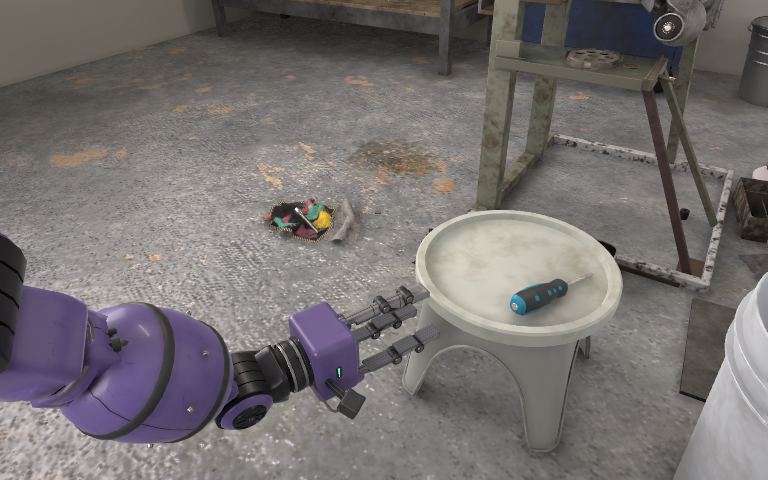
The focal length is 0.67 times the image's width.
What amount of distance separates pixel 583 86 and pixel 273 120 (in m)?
1.220

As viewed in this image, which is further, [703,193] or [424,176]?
[424,176]

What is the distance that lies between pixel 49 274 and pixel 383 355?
0.883m

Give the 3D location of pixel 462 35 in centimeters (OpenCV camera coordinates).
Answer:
(40.8, -106.2, 268.6)

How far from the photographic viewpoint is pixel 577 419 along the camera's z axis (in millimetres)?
816

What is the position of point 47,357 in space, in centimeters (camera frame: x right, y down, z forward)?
(-23.2, 8.1, 35.6)

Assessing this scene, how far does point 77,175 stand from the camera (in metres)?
1.534

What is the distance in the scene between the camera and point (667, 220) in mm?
1266

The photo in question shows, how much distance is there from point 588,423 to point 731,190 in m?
0.928

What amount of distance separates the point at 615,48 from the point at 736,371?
1688mm

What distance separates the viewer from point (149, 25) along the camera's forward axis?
2693 millimetres

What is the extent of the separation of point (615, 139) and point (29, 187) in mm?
1770

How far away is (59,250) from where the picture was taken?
48.16 inches

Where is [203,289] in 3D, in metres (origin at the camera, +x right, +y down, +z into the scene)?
(-0.382, 0.105, 1.095)

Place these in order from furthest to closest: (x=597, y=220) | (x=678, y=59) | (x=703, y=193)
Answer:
(x=678, y=59) → (x=597, y=220) → (x=703, y=193)

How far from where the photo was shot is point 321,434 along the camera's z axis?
0.804m

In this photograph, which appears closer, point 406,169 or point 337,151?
point 406,169

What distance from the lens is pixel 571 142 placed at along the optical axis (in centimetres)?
160.1

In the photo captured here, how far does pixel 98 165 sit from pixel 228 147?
389 millimetres

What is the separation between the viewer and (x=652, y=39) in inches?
71.86

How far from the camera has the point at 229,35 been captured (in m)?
2.852

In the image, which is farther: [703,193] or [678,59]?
[678,59]

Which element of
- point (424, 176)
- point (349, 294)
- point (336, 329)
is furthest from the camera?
point (424, 176)
